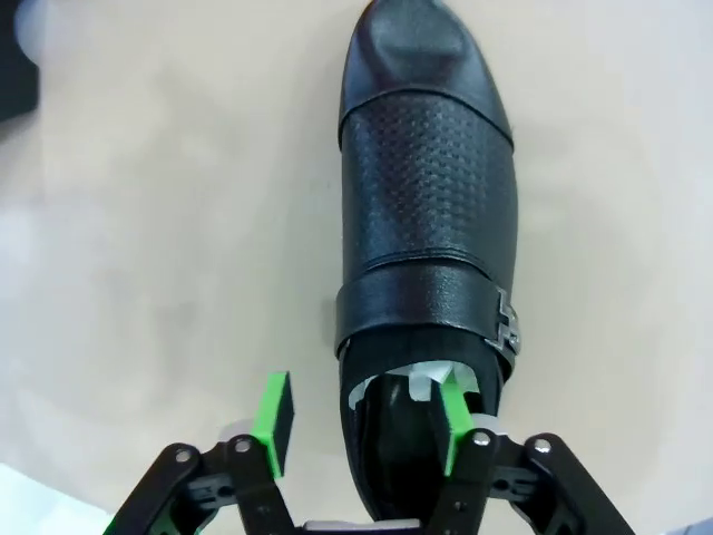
Can you tell me which is farther away, the point at (x=28, y=305) or the point at (x=337, y=369)? -> The point at (x=28, y=305) is the more distant one.
Determine whether the point at (x=37, y=208) is located at a distance greater than 10 cm from the camera. -> Yes.
Which one is deeper in the image, the point at (x=106, y=178) or the point at (x=507, y=453)? -> That would be the point at (x=106, y=178).
From the camera, how far is the point at (x=626, y=331), in cm? -> The point at (x=626, y=331) sits about 21.1 cm away.
